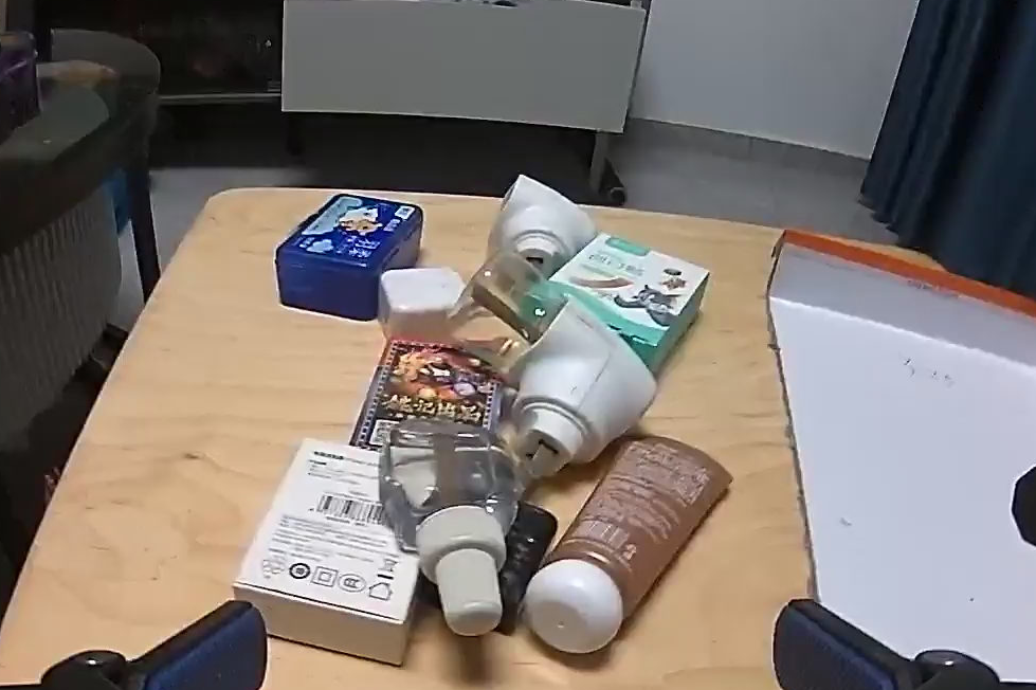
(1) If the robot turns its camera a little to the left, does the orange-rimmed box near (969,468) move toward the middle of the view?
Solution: No.
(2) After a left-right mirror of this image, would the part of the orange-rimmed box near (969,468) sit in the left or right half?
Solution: Left.
